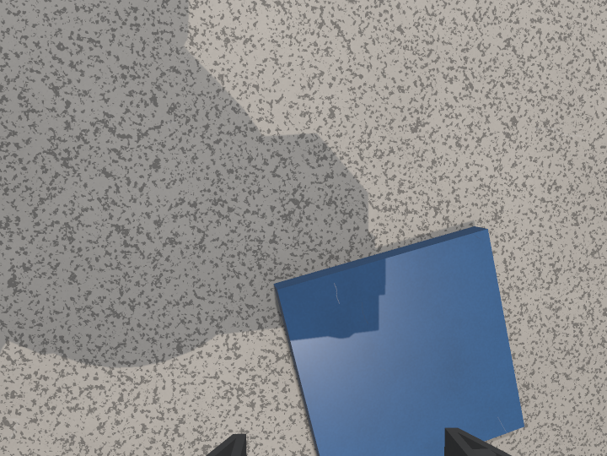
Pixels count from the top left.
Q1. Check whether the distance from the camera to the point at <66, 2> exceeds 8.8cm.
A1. yes

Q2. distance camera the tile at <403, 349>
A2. The camera is 16.8cm from the tile at <403, 349>.

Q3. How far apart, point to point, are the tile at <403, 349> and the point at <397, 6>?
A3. Somewhere around 11.4cm.

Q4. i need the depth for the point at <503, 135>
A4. Somewhere near 17.7cm.

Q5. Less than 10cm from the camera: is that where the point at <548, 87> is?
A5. no

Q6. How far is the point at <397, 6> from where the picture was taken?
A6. It's 16.5cm away.

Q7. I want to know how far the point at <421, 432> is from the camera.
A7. Around 17.3cm.

